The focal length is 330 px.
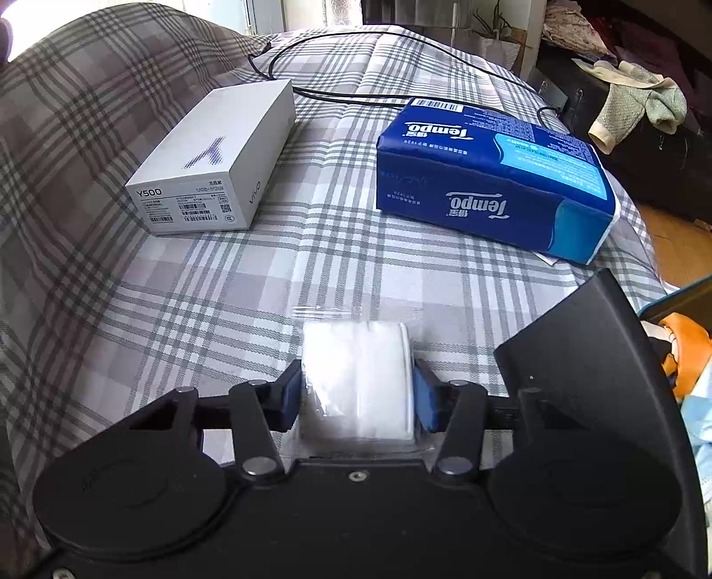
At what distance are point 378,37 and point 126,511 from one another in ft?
2.014

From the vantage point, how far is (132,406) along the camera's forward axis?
0.149 m

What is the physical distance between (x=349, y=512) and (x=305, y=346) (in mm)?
86

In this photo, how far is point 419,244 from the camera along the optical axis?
0.210 meters

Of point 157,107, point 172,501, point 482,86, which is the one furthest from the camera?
point 482,86

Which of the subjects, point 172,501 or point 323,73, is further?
point 323,73

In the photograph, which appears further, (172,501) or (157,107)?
(157,107)

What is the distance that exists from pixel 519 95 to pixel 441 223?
0.343 m

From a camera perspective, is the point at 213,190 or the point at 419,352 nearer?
the point at 419,352

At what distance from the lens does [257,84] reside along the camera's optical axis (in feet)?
0.913

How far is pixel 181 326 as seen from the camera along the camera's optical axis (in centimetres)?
18.1

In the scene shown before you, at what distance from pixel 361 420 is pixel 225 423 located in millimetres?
49

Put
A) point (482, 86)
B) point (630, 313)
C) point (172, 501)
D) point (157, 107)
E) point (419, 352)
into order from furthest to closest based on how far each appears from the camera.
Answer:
1. point (482, 86)
2. point (157, 107)
3. point (419, 352)
4. point (630, 313)
5. point (172, 501)

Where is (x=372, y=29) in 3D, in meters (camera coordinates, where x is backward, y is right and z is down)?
(-0.478, 0.025, -0.485)

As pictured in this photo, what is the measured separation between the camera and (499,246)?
0.210 m

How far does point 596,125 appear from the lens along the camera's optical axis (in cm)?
65.3

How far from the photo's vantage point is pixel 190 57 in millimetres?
280

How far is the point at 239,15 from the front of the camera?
33.91 inches

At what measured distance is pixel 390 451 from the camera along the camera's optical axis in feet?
0.371

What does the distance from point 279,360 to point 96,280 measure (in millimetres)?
155

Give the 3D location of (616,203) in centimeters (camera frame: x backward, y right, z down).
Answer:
(-15.2, 15.6, -5.3)

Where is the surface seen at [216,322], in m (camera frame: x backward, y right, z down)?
(-0.182, -0.083, 0.018)

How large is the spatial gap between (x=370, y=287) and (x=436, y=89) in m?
0.331
